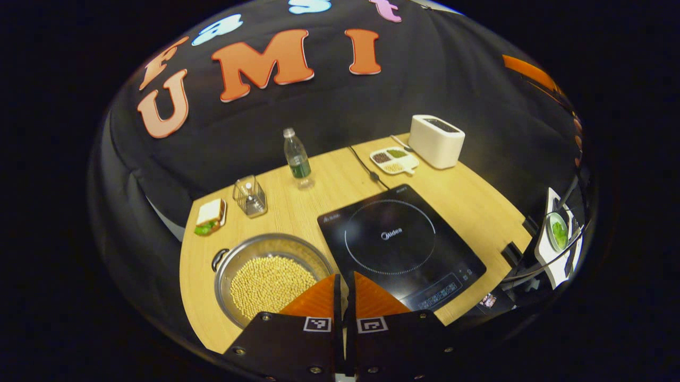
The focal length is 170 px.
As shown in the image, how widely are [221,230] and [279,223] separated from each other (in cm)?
23.4

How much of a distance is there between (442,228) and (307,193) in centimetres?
40.9

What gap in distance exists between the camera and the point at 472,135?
1.851 feet

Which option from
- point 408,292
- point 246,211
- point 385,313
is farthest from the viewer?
point 246,211

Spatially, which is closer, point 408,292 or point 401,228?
point 408,292

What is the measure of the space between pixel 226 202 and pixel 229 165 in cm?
20.2

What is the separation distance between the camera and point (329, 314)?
76 millimetres

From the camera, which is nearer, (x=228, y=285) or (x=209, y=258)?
(x=228, y=285)

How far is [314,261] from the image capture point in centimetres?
30.9

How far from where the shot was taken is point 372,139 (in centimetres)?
80.9

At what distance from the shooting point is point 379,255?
0.30 m

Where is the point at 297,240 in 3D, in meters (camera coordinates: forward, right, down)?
(0.318, -0.083, 0.106)

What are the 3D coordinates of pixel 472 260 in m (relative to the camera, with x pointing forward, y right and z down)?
(0.244, 0.274, 0.157)

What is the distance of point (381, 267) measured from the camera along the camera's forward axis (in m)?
0.28

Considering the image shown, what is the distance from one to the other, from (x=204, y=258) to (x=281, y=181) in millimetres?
429

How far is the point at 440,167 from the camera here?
0.53 metres

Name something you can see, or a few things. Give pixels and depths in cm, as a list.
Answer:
- induction cooktop (398, 244): 31.0 cm
- sandwich (208, 217): 45.1 cm
- bottle (297, 159): 48.6 cm
- table (478, 196): 42.1 cm
- toaster (436, 141): 48.2 cm
- pot (268, 276): 31.7 cm

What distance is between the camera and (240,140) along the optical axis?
58.1 centimetres
